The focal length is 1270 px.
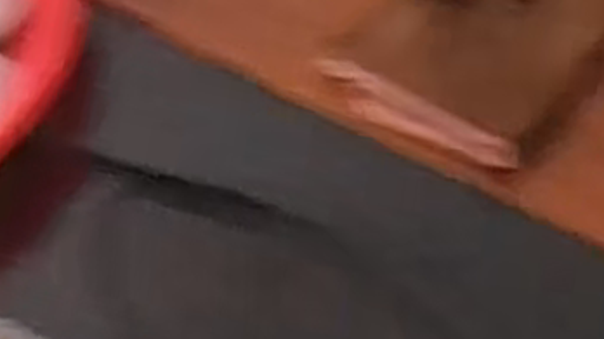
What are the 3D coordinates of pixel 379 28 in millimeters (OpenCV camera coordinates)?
(39, -71, 645)

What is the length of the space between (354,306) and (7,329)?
150 millimetres

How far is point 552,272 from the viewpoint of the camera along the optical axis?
560 millimetres

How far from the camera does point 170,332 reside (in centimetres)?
56.7

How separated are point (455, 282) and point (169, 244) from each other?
0.445 feet

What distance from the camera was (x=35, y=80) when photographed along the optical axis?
665 mm

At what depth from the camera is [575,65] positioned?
0.611 m

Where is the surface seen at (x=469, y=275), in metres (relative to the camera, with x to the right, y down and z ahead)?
(0.075, 0.048, 0.569)

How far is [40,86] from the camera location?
0.665m

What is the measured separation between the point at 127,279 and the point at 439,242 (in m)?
0.141

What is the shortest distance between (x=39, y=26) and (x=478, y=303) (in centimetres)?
27.6

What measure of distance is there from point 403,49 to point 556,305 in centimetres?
15.5

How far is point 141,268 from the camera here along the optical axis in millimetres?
587

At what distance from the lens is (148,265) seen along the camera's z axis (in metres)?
0.589

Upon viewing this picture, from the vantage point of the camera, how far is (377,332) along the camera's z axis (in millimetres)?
568

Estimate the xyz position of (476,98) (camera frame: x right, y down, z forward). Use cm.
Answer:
(8.4, -3.4, 60.9)

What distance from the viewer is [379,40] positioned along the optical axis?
0.640 meters
